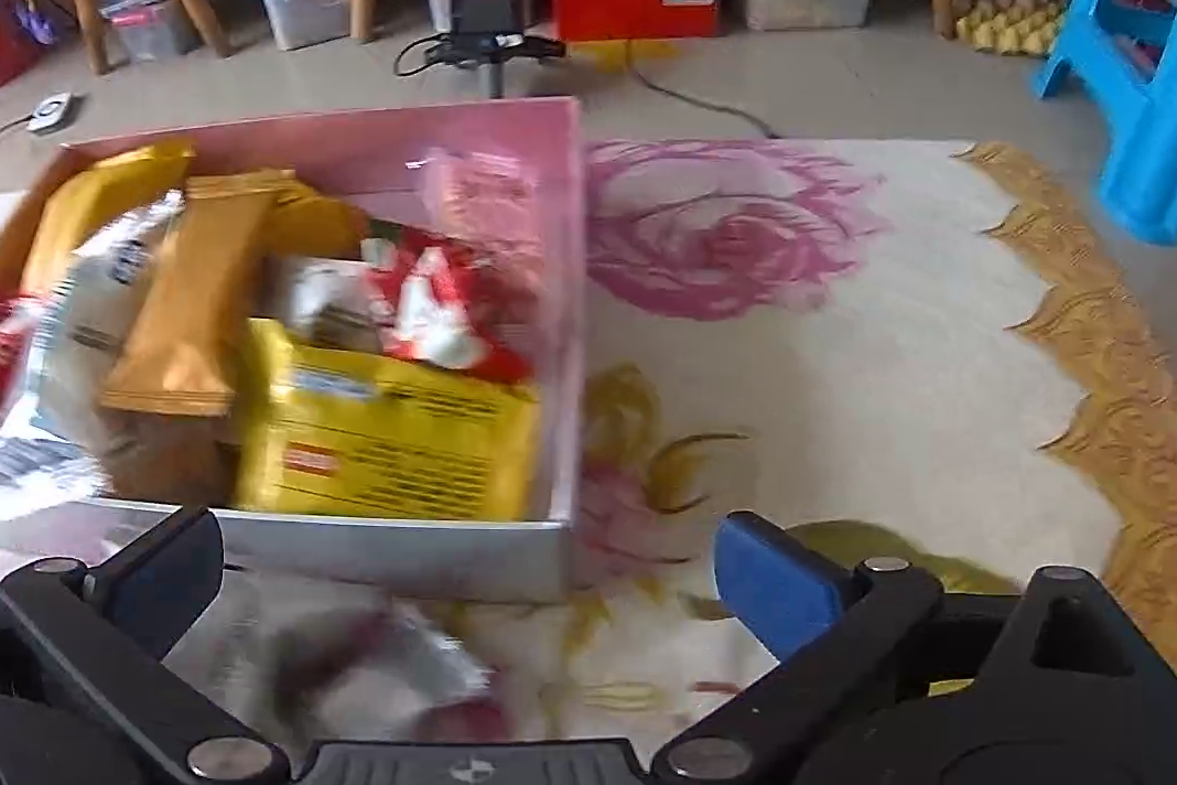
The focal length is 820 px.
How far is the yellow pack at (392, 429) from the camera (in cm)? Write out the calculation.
Real size ≈ 8.5 cm
Opposite edges: (246, 413), (534, 446)
Size in pixels = √((534 - 246)² + (446 - 413)²) = 290 px
Distance = focal length · real size / size in pixels = 820 · 8.5 / 290 = 24.0 cm
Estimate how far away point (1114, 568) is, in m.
0.21
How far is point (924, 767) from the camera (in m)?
0.05
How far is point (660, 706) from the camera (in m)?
0.21
